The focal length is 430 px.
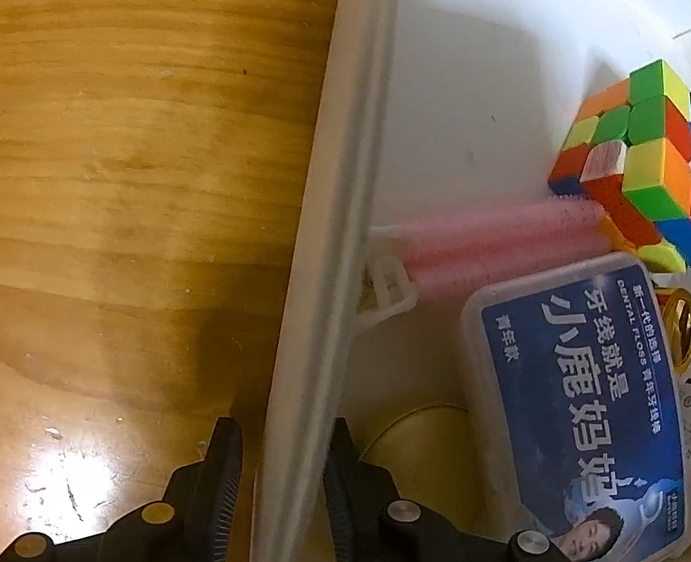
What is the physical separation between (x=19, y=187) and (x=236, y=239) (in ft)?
0.72

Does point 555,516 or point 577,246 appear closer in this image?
point 555,516

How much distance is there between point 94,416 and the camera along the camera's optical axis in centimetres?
32.2

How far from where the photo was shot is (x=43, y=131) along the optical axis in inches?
12.20

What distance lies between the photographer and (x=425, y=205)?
0.40 m

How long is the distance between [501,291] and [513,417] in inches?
3.67

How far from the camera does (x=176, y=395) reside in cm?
34.3

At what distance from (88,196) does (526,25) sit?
0.56 metres

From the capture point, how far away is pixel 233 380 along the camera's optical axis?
0.36 metres

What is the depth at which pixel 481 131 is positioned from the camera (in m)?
0.42

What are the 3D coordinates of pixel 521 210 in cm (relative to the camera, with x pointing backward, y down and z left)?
(-37.9, -6.9, -17.0)

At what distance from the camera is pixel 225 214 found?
357 mm

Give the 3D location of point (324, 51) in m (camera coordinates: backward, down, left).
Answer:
(-0.381, -0.231, 0.013)

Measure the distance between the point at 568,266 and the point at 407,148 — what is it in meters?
0.19

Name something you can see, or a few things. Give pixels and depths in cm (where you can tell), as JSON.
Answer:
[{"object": "blue floss box", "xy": [584, 407], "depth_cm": 27.4}, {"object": "colour cube", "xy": [652, 165]}, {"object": "wooden table", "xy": [114, 138], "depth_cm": 32.9}, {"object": "pink roll", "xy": [494, 234]}]

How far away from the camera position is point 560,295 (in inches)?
11.79

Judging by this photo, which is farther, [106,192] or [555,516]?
[106,192]
